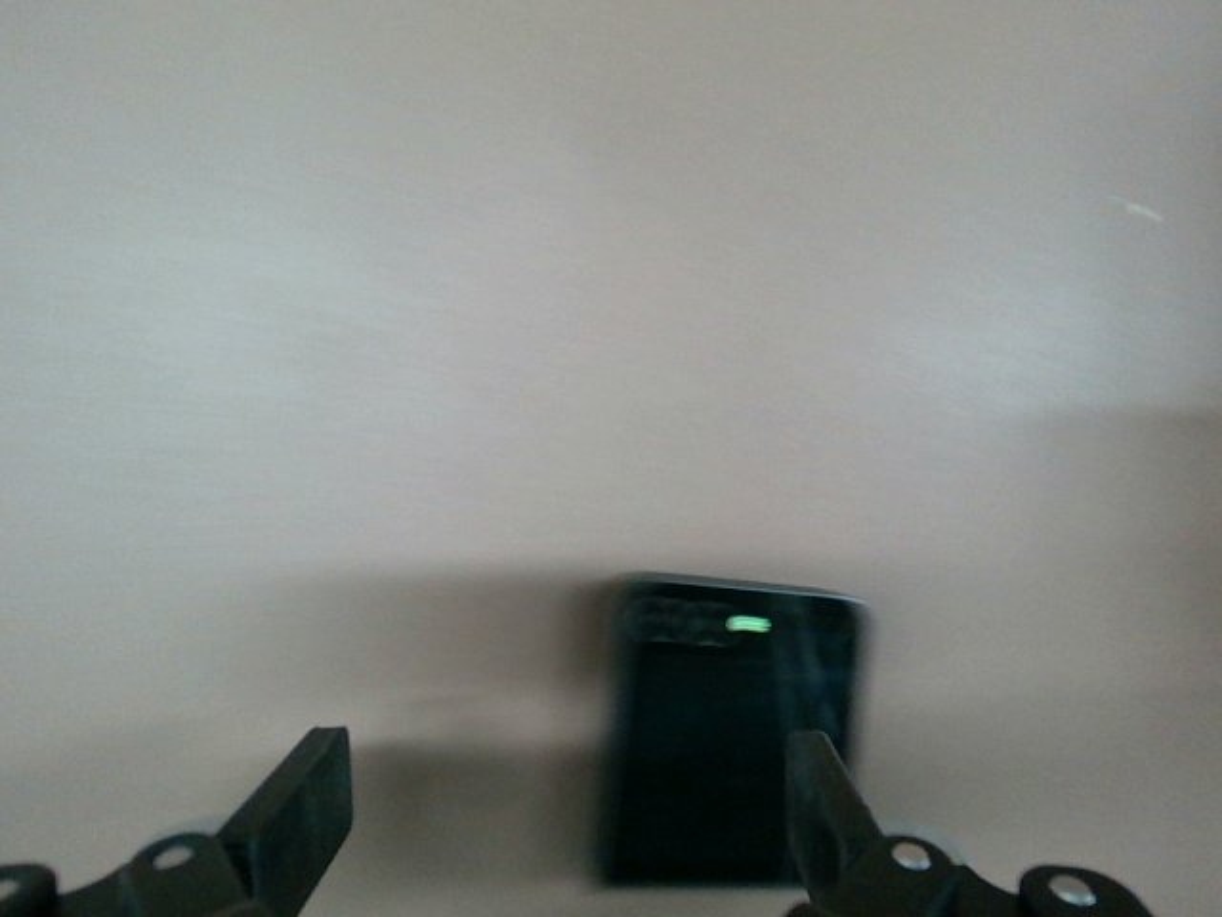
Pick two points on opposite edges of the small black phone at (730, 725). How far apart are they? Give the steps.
Real span ~ 8.1 cm
Edge pixels: (721, 882), (740, 583)
Span in pixels = sqrt((740 - 721)**2 + (882 - 583)**2) = 300 px
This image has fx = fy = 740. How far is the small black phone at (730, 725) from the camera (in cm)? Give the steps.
Depth = focal length * real span / span in pixels = 740 * 8.1 / 300 = 20.0 cm
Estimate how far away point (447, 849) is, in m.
0.20
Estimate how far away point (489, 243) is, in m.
0.20
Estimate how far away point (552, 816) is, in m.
0.20
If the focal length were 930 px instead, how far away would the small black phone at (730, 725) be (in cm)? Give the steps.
Depth = focal length * real span / span in pixels = 930 * 8.1 / 300 = 25.1 cm
